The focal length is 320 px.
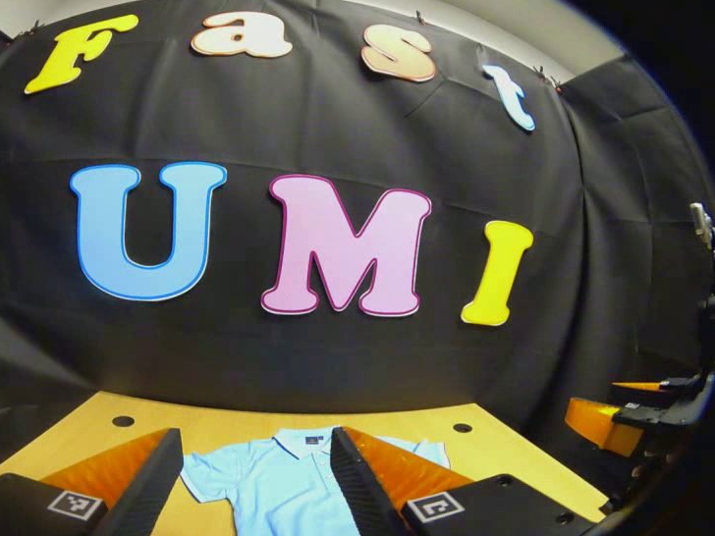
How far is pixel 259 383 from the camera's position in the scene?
65.1 cm

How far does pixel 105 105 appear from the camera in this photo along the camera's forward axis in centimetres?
44.7

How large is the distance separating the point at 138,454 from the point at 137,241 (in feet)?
1.812

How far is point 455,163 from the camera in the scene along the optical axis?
722mm

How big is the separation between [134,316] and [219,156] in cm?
41.4

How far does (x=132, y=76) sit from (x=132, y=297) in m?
0.598

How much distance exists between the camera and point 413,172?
27.34 inches

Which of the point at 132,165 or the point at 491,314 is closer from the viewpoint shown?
the point at 132,165

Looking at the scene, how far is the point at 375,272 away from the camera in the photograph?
67.8cm

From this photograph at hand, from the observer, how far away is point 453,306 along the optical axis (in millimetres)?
761

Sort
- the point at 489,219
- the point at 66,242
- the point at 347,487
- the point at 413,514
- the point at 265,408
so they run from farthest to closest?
the point at 489,219
the point at 265,408
the point at 66,242
the point at 347,487
the point at 413,514

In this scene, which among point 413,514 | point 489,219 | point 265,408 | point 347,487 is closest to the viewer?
point 413,514

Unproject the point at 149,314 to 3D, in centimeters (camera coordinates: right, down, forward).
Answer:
(-41.0, 10.4, 53.0)

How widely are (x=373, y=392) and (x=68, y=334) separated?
2.452 feet

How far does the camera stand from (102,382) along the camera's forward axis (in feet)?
1.791

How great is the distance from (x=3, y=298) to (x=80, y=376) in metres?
0.304

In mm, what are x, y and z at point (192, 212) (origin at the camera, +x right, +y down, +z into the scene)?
(-307, -127, 539)

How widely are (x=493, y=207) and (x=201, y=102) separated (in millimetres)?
740

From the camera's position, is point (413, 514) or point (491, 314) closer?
point (413, 514)

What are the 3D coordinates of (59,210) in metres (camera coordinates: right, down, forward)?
(-0.590, -0.157, 0.427)

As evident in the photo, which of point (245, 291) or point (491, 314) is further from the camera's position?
point (491, 314)

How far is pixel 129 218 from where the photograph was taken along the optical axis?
492 mm

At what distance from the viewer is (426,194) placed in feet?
2.315
